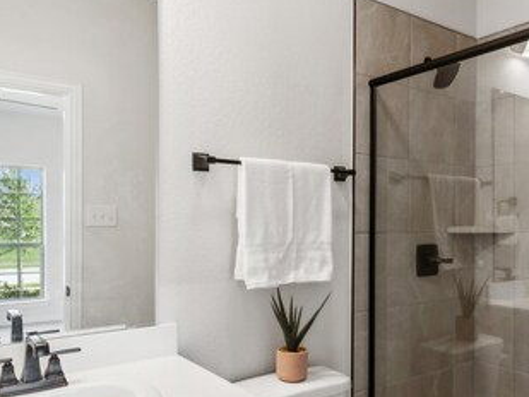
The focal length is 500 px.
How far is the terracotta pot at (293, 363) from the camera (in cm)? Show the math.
Opposite edges: (291, 350), (291, 383)
Physical size ≈ 10.8 cm
Size in the image = 383 - 350 = 33 px
Distance from the camera = focal length * physical size / size in the image = 500 * 10.8 / 33 = 163.6 cm
